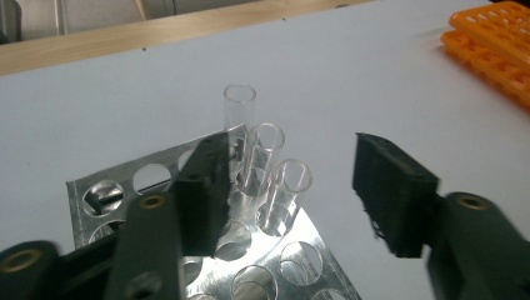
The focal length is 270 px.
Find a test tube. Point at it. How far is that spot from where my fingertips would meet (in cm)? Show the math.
Where the fingertips would meet: pixel (289, 165), depth ≈ 11.2 cm
Test tube: pixel (288, 195), depth ≈ 13.8 cm
Ahead = object depth − fingertip depth = 13.8 − 11.2 = 2.6 cm
Right of the fingertips ≈ 0.2 cm
Down from the fingertips ≈ 1.7 cm
Straight-line distance = √(ahead² + right² + down²) = √(2.6² + 0.2² + 1.7²) = 3.1 cm
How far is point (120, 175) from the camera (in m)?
0.137
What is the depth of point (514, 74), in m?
0.312
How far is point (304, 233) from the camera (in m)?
0.128
